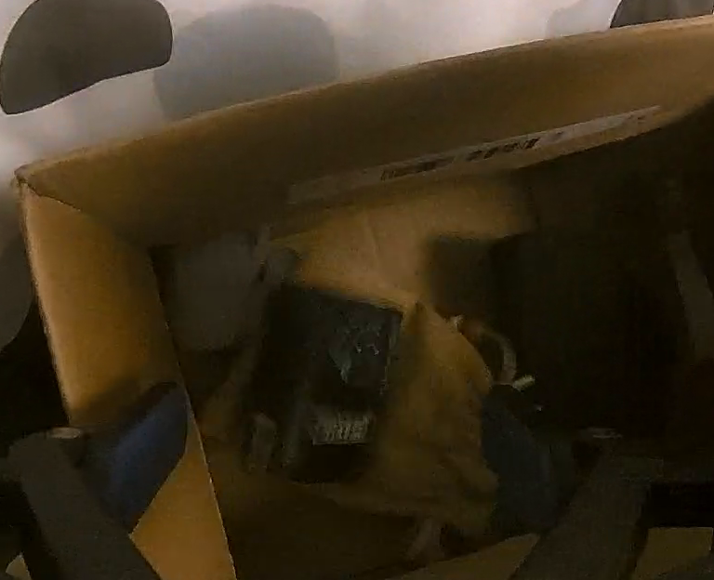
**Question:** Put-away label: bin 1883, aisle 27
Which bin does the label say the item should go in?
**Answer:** The label says it should go in bin 1883.

**Question:** In three-dimensional space, how far apart are the open cardboard box at column 536, row 85 and the spot at column 330, row 364? I need it in inches. A rough figure will do.
**Answer:** 5 in

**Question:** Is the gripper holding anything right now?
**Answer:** No, the gripper's fingers are apart with nothing clearly held between them.

**Question:** From the camera's point of view, which is nearer: the point at column 497, row 135 or the spot at column 330, row 364?
**Answer:** the point at column 497, row 135

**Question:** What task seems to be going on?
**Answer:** Picking items from a box

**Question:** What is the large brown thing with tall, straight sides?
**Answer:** It is an open cardboard box.

